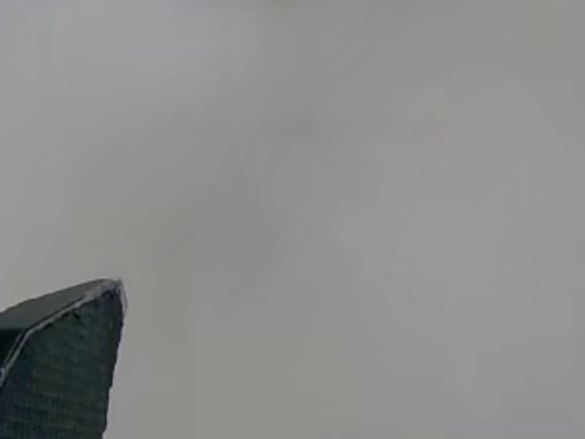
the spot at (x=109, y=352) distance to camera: 0.098 m
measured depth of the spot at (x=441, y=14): 0.250 m
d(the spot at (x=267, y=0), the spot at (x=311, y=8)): 0.016 m
